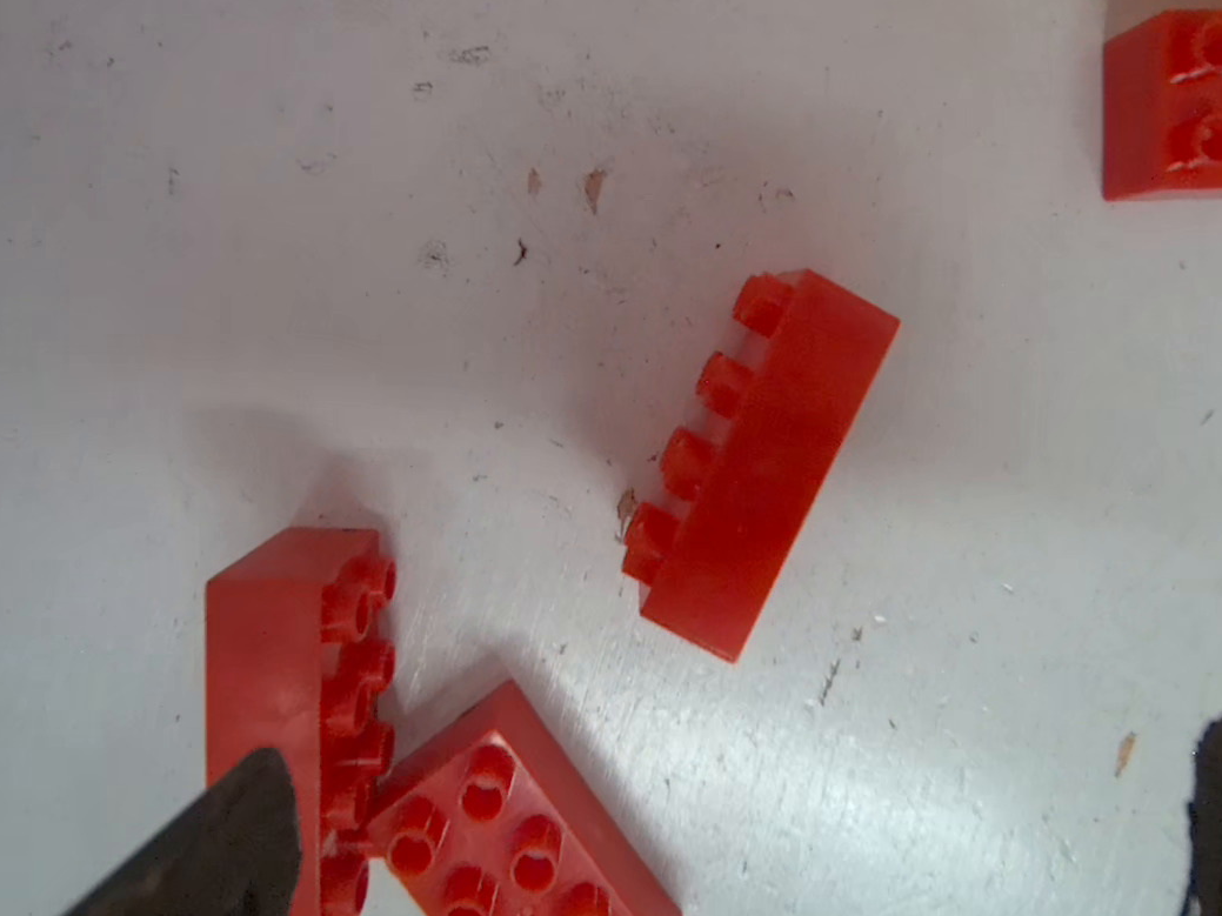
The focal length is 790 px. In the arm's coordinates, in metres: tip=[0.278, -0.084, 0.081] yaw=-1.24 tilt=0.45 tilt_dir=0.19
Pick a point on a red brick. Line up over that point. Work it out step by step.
Red brick: pixel (765, 462)
Going straight down, the gripper lands at: (643, 599)
Gap right in the picture ≈ 0.021 m
Gap up in the picture ≈ 0.032 m
Picture right, in the arm's axes = (cos(yaw), sin(yaw)) = (cos(-1.24), sin(-1.24)) = (0.325, -0.946)
Picture up, in the arm's axes = (-sin(yaw), cos(yaw)) = (0.946, 0.325)
Move = gap right × picture right + gap up × picture up = 0.021 × (0.325, -0.946) + 0.032 × (0.946, 0.325) = (0.037, -0.009) m
Goal = tip + move = (0.278, -0.084) + (0.037, -0.009) = (0.315, -0.093) m
Distance to move = √(0.037² + (-0.009)²) = 0.038 m
Lined up before the move (within 0.02 m)? 0.038 ≥ 0.02, so no
